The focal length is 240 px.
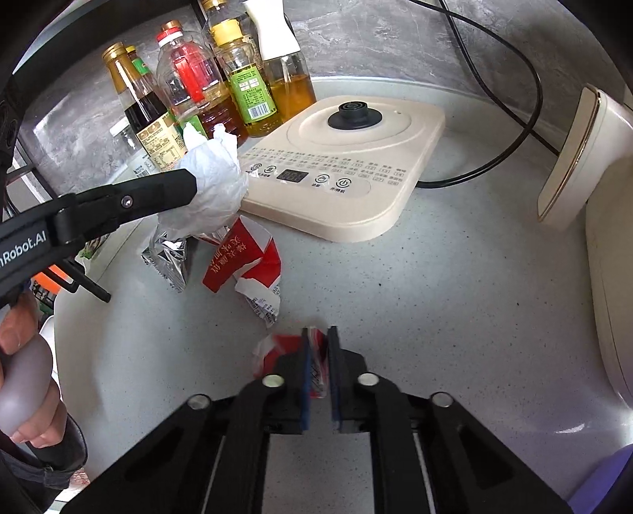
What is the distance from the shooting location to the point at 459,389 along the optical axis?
97 mm

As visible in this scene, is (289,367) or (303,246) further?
(303,246)

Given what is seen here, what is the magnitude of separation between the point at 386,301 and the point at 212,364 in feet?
0.373

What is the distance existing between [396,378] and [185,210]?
0.466ft

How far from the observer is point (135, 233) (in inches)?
9.90

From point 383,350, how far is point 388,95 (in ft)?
0.944

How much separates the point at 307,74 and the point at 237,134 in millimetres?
126

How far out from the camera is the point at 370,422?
0.201 ft

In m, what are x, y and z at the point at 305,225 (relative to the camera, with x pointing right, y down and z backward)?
(-0.007, -0.029, -0.153)

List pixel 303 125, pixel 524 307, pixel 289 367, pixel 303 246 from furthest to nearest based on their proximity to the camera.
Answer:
pixel 303 125, pixel 303 246, pixel 524 307, pixel 289 367

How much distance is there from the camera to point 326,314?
138 mm

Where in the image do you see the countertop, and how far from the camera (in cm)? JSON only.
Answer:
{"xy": [455, 297], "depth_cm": 12.4}

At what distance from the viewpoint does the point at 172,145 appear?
26.0 centimetres

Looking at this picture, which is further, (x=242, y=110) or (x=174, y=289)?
(x=242, y=110)

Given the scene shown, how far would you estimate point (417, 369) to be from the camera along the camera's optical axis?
10.9 cm

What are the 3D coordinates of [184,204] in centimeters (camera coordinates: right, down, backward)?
(-6.9, -3.5, -11.1)

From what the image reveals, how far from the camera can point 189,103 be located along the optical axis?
0.219 meters

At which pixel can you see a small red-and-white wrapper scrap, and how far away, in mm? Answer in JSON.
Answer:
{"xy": [277, 348], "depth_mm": 120}

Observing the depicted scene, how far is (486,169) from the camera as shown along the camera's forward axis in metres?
0.141
